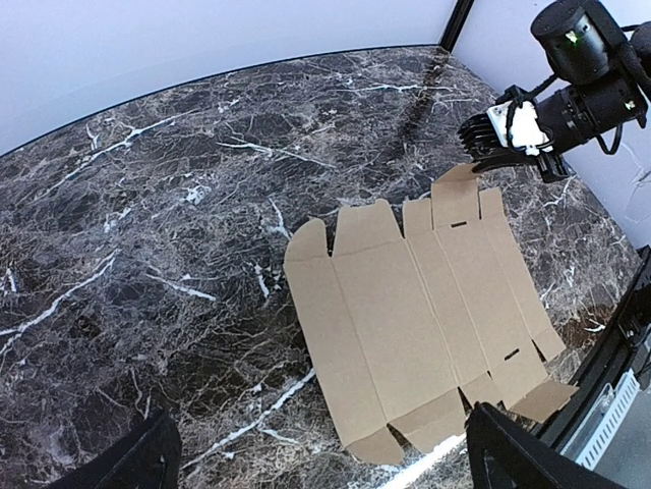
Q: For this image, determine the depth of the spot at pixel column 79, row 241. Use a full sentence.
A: The spot at pixel column 79, row 241 lies at roughly 0.36 metres from the camera.
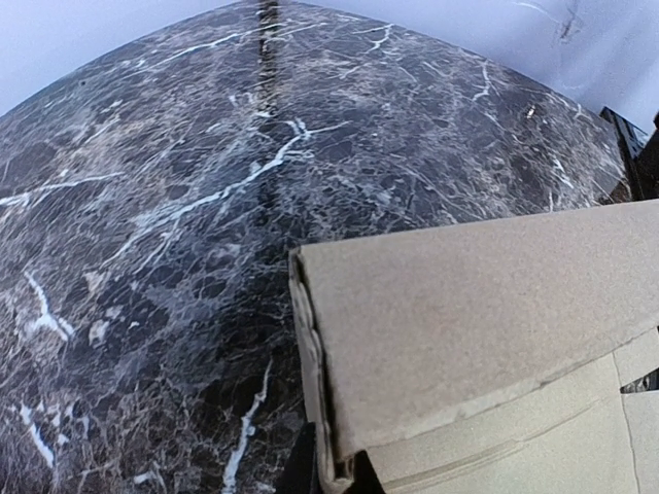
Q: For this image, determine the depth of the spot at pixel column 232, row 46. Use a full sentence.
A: The spot at pixel column 232, row 46 lies at roughly 0.40 metres from the camera.
